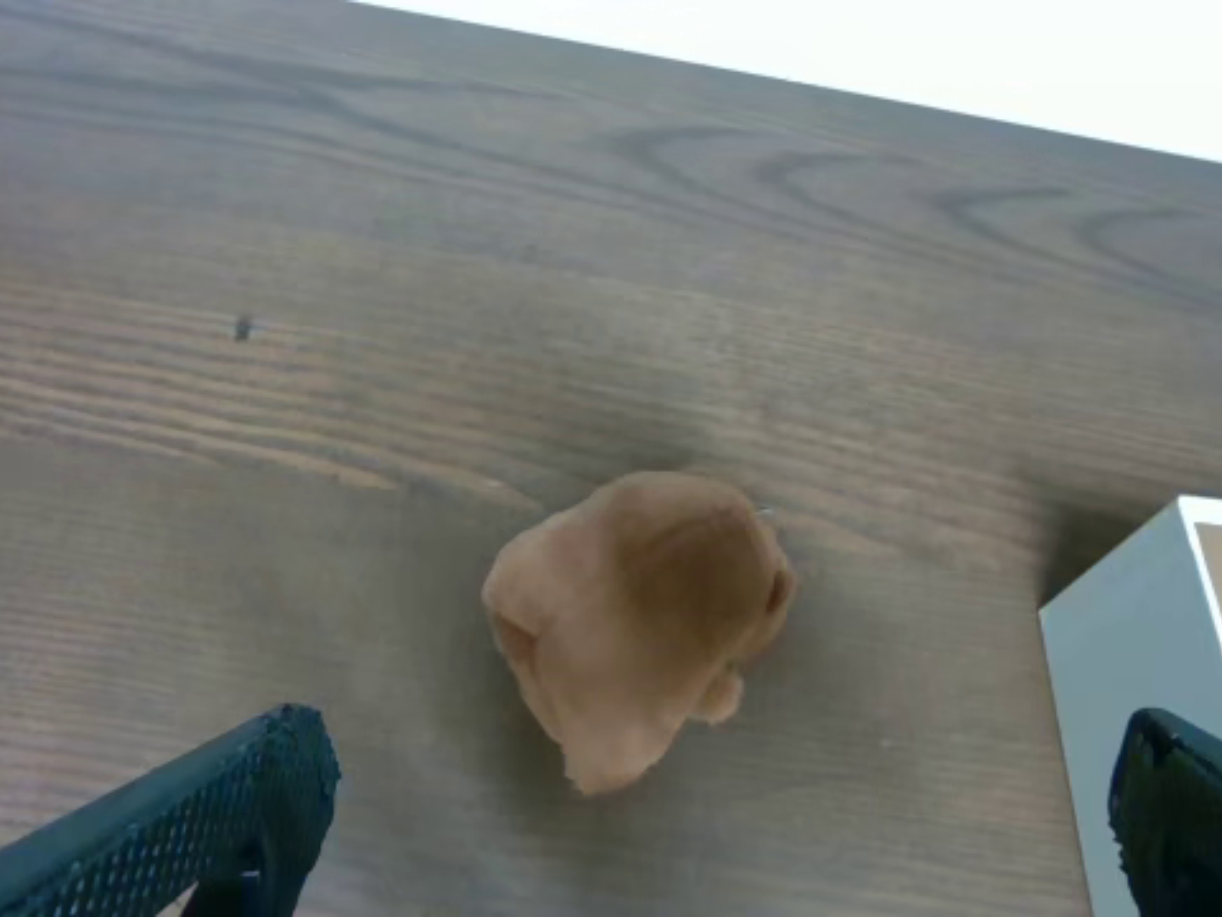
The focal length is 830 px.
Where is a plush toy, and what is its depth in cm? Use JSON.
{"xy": [640, 589], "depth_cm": 25.7}
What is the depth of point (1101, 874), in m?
0.30
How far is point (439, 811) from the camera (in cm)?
28.7
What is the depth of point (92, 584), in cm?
31.1
